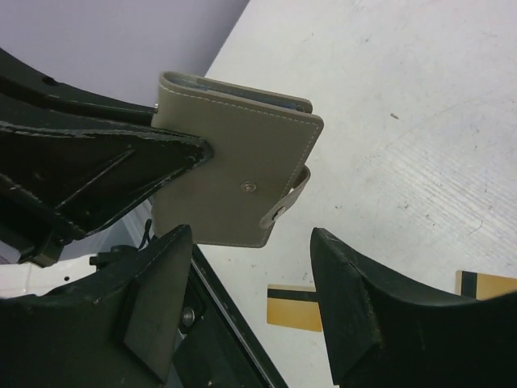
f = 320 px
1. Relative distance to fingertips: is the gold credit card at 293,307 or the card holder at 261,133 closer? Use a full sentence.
Considering the gold credit card at 293,307 and the card holder at 261,133, the one nearest the gripper tips turns out to be the card holder.
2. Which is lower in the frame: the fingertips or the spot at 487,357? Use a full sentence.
In the frame, the spot at 487,357 appears lower than the fingertips.
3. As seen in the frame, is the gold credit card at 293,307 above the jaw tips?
No.
